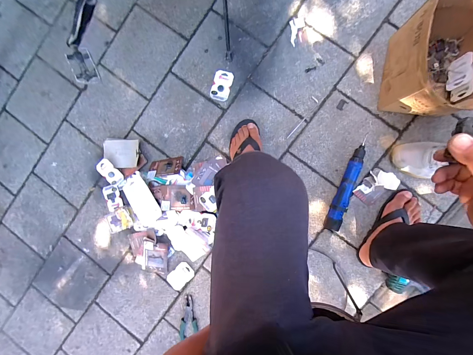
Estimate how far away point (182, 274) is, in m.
0.825
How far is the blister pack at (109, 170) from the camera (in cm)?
83.6
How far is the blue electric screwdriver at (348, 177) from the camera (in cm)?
72.3
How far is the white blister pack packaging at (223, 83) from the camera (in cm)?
78.7
